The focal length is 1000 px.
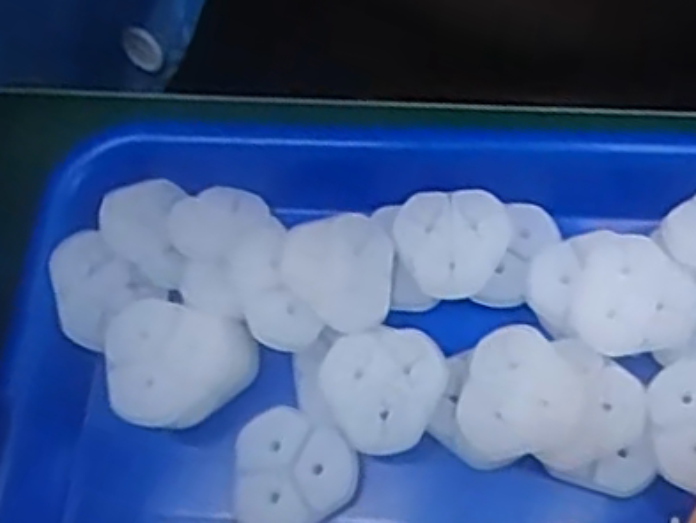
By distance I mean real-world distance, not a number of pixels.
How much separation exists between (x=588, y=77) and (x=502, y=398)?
0.201 meters

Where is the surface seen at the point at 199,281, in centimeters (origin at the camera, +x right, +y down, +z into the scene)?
(-4.5, 0.6, 31.6)

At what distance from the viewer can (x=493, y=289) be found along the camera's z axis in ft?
1.020

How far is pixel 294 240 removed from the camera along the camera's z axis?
0.308m

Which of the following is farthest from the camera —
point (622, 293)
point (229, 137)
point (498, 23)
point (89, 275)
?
point (498, 23)

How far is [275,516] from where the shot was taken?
0.983 feet

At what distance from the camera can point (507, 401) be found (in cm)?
28.6

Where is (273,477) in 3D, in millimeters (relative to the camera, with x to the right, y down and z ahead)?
(-22, 65, 304)

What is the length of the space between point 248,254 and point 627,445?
127 mm

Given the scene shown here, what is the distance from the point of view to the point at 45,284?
0.322 m

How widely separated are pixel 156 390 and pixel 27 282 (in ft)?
0.188

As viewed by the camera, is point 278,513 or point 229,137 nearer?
point 278,513

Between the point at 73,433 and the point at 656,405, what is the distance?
0.584 feet

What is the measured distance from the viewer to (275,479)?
303mm

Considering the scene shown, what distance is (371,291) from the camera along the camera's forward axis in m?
0.309

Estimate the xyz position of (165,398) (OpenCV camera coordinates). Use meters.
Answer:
(-0.052, 0.040, 0.299)

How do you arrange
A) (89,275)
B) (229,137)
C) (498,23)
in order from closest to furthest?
(89,275) < (229,137) < (498,23)

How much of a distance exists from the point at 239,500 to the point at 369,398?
4.9 centimetres

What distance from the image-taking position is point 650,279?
0.289 m

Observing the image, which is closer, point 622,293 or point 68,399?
point 622,293

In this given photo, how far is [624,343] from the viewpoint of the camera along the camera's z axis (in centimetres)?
28.5

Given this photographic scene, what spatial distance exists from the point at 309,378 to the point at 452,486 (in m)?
0.055

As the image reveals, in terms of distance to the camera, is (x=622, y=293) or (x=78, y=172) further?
(x=78, y=172)
